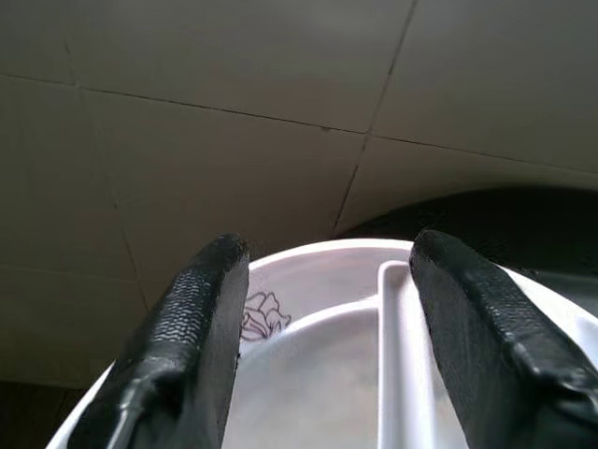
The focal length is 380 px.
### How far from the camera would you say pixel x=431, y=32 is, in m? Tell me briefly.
Around 0.201 meters.

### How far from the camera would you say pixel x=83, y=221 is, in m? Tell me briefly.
Around 0.340 meters.

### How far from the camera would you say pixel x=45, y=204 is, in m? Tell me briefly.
Around 0.325 meters.

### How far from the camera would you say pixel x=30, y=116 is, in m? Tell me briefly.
Around 0.253 meters.

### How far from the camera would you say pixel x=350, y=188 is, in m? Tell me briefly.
Around 0.290 meters.

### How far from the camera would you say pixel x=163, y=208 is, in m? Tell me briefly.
Around 0.319 meters.

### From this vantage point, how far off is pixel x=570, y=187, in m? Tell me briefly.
Looks like 0.276 meters.

